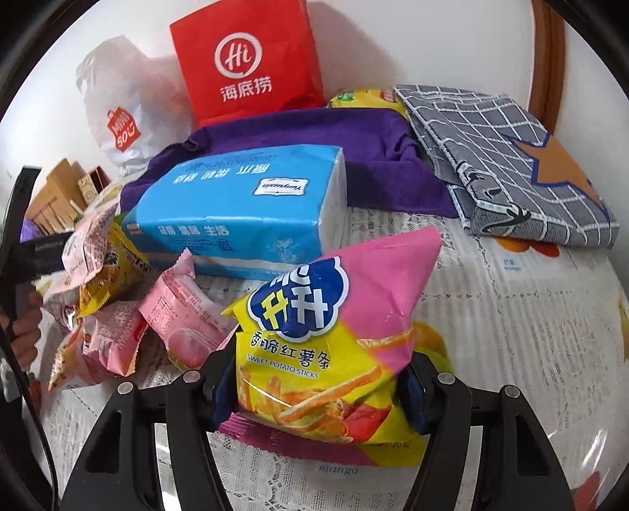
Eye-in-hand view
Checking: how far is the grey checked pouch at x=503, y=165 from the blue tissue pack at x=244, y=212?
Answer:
255 millimetres
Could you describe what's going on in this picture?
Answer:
A dark gripper reaches over a surface covered with a newspaper-style print, with a colourful snack bag at its jaws. Behind the bag are smaller snack packets, a blue pack, folded fabrics and a couple of shopping bags. A person's fingers are just visible at the left edge.
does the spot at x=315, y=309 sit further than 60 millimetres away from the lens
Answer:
yes
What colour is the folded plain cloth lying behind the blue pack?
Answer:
The cloth is purple.
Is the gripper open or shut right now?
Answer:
It is open, with its two jaws spread apart around the snack bag.
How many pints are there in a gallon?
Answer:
Eight pints
